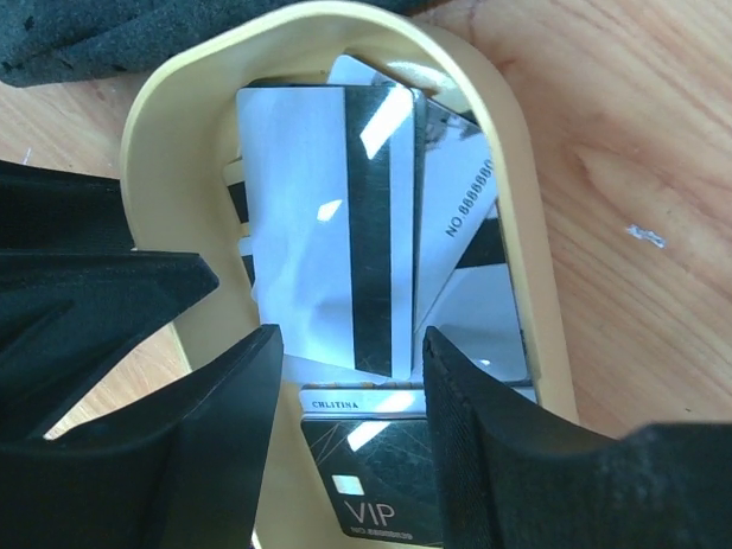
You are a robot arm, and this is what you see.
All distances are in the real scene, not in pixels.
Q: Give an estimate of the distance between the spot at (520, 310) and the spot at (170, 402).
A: 7.1 centimeters
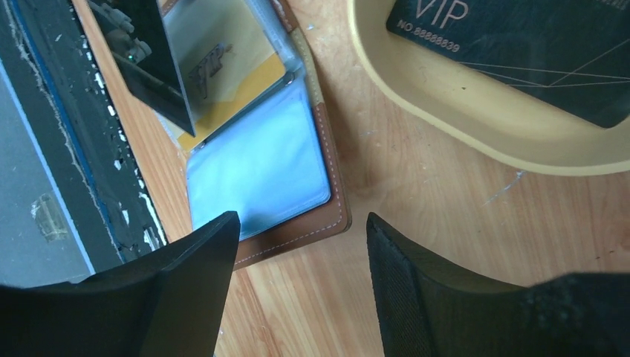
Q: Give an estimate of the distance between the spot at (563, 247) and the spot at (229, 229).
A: 13.7 centimeters
